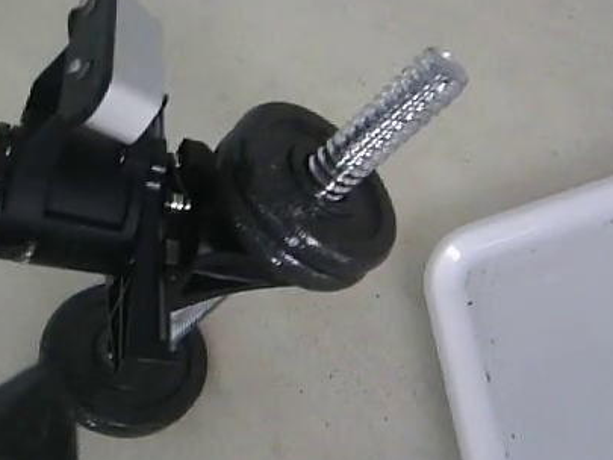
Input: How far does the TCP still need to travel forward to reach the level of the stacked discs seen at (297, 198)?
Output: 0.17 m.
